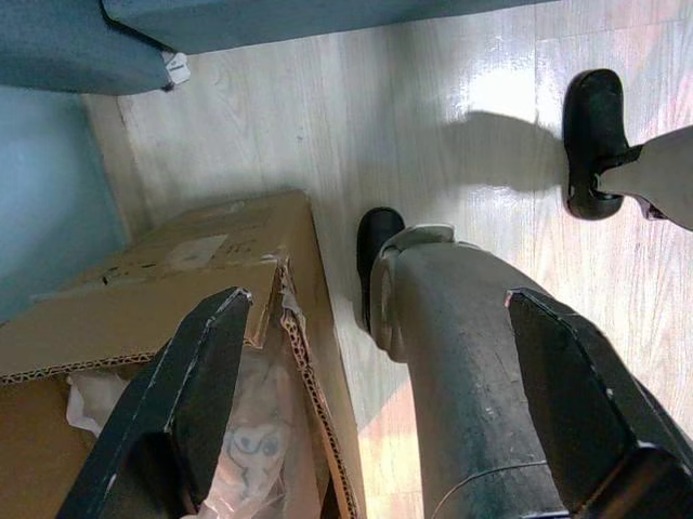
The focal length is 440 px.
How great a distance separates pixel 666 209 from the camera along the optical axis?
43.2cm

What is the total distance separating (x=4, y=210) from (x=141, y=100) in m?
0.260

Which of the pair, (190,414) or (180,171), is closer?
(190,414)

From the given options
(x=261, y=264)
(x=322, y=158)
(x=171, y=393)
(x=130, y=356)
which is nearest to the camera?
(x=171, y=393)

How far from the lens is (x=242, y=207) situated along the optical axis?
54.2cm

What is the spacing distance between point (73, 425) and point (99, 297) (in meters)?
0.111

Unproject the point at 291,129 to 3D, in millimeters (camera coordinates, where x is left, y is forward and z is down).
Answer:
(79, 601, -178)

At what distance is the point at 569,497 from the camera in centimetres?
8.0

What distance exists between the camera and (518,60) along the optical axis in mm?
571

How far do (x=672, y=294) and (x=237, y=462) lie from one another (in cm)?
68.6

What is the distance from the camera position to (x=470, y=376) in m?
0.146

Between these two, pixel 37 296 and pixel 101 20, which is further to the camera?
pixel 101 20

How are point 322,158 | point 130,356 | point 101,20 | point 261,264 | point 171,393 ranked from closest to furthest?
point 171,393
point 130,356
point 261,264
point 101,20
point 322,158

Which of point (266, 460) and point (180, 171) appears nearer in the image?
point (266, 460)

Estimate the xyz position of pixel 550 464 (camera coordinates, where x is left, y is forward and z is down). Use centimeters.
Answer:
(-4.0, 8.7, 4.1)

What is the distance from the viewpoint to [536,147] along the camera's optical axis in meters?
0.605

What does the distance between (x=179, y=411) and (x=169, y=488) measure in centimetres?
1.4

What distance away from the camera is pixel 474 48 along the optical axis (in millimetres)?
567

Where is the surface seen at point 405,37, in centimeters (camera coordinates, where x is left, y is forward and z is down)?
(-7.2, 56.4, -28.7)

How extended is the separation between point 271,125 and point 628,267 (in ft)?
1.850

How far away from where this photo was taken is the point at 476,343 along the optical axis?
161mm

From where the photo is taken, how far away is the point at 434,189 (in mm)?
622

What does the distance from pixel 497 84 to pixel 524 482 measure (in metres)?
0.572
